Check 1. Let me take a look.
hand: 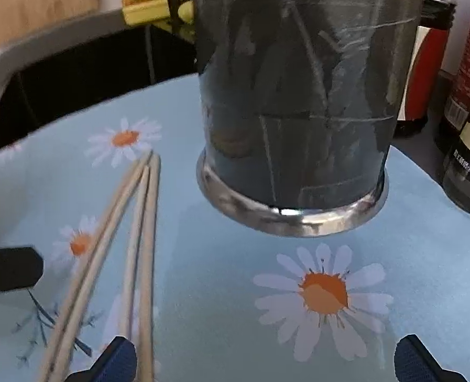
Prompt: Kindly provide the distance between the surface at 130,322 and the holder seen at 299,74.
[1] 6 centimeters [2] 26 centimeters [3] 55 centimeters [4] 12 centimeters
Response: 4

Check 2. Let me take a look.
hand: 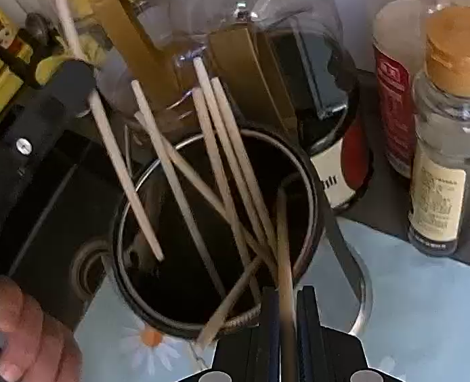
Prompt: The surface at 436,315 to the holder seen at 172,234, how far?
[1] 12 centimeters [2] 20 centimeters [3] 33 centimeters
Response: 2

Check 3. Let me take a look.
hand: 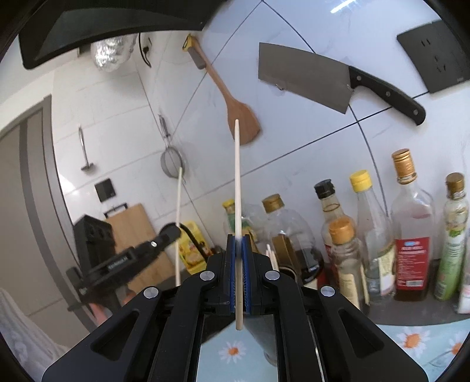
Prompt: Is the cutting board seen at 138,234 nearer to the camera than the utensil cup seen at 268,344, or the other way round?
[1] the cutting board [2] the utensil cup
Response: 2

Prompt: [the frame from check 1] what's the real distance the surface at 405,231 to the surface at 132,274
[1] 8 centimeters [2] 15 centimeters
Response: 2

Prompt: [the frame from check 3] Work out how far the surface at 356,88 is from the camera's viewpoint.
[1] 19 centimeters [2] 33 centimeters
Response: 1

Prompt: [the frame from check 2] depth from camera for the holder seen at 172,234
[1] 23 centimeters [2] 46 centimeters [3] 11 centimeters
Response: 1

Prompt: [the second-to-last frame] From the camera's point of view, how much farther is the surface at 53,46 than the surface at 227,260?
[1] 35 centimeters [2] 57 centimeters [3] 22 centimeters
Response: 1

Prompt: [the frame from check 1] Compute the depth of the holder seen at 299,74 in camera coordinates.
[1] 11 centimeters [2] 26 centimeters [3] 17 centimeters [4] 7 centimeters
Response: 1

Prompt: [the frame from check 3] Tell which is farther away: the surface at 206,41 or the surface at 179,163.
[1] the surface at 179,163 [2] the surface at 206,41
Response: 1

